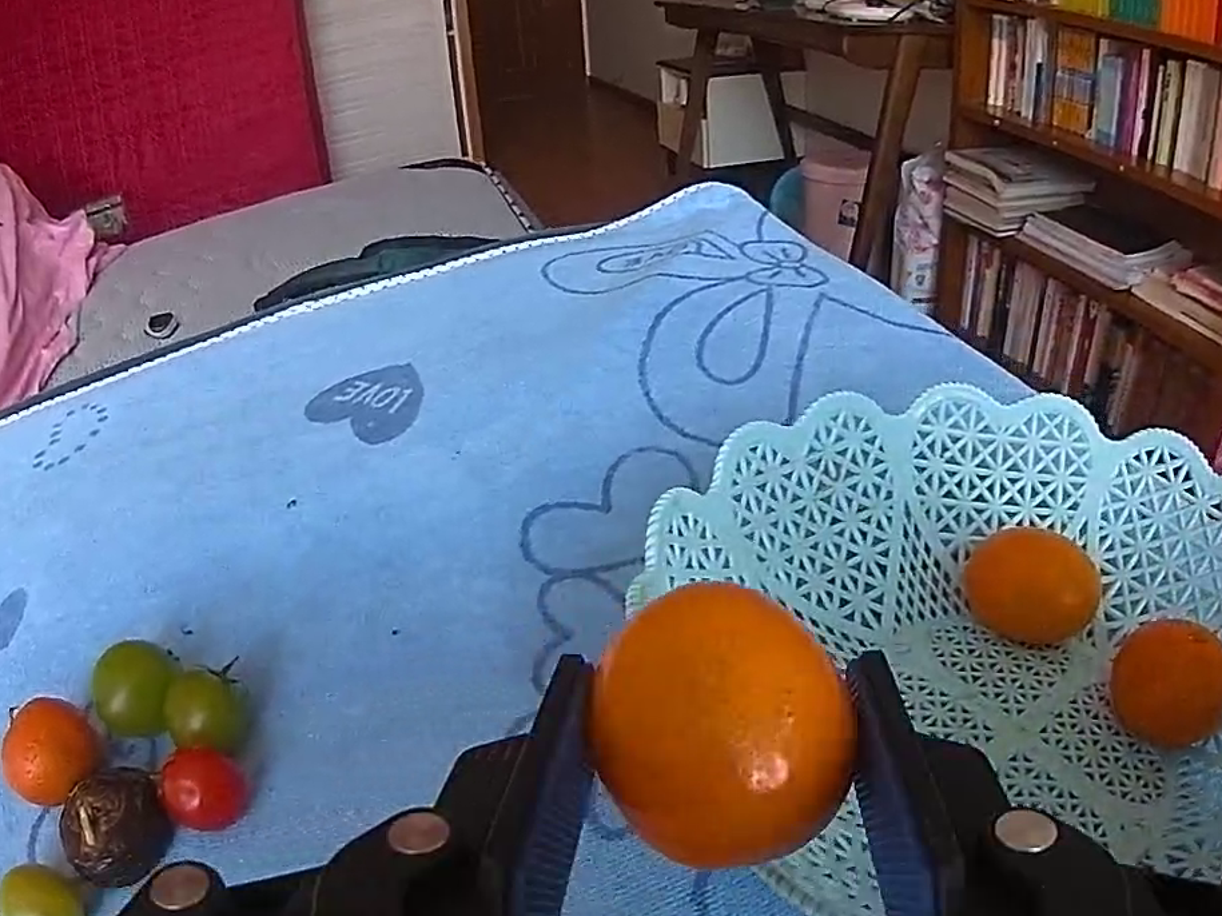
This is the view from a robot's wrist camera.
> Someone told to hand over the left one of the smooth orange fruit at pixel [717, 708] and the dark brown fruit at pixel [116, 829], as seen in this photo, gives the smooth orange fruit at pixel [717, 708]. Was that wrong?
Yes
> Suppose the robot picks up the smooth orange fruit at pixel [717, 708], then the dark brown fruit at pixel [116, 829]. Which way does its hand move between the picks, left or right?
Left
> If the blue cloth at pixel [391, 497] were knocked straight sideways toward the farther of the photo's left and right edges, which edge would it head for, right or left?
Right
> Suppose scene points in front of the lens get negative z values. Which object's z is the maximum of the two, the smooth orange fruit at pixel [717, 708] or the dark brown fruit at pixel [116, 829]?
The smooth orange fruit
